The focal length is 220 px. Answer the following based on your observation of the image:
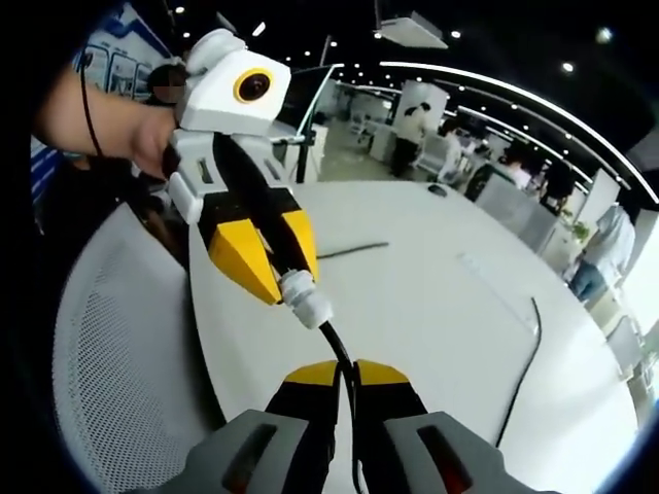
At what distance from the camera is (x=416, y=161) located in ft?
8.601

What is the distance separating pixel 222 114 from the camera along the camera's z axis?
110 mm

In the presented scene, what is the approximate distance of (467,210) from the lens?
84.2cm

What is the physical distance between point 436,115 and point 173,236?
16.635ft

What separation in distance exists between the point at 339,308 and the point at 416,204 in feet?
1.802

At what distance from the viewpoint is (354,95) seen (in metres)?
4.227

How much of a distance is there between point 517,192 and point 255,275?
1.225 meters

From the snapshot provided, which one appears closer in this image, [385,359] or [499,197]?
[385,359]

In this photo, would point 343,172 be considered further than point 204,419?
Yes

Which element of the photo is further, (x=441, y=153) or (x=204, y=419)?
(x=441, y=153)

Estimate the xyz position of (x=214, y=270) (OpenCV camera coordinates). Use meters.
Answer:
(-0.209, 0.024, 0.323)

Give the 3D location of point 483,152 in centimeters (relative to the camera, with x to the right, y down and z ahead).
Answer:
(265.7, -189.6, 303.7)

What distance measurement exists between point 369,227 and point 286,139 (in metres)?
0.330

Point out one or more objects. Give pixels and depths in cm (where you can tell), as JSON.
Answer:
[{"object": "thin black cable", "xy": [335, 345]}, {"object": "gland", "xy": [306, 296], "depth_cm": 10.3}]

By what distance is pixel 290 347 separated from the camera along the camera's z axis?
0.844 feet

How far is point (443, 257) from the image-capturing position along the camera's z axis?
1.613 feet

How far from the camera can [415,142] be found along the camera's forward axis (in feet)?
9.402

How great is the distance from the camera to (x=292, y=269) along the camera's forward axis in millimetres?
118
